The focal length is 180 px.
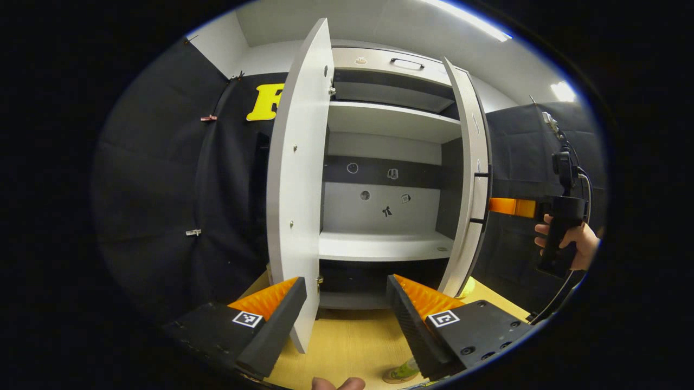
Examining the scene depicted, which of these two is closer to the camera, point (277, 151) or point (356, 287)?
point (277, 151)

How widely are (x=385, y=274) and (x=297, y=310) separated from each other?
0.634 meters

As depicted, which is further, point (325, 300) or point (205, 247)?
point (205, 247)

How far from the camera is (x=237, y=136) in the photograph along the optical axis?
2.650 ft

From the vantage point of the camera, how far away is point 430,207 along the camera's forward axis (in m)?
0.702

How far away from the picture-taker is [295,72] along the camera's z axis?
0.493ft

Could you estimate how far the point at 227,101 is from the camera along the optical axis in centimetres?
76.6

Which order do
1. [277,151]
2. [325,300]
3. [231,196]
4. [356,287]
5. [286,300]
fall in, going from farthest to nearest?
[231,196] > [356,287] > [325,300] > [277,151] > [286,300]

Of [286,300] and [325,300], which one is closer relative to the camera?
[286,300]

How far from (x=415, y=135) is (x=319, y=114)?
47.5cm

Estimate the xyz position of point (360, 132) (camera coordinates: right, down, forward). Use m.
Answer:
(0.058, -0.301, 0.665)

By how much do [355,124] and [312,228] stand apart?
17.57 inches

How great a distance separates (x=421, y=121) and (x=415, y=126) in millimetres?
52

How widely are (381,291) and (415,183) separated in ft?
1.654

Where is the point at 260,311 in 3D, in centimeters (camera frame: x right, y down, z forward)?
(-5.5, 8.4, 7.8)

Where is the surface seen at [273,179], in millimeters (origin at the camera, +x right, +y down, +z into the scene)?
(-71, -20, 157)

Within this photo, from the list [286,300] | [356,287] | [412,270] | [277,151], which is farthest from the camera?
[412,270]

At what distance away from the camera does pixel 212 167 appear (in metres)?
0.769

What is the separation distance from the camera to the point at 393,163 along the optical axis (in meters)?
0.684

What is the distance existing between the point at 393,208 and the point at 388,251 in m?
0.268

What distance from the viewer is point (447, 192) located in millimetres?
631

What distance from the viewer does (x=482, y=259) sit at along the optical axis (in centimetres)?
93.5

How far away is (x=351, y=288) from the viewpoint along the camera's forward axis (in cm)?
53.9
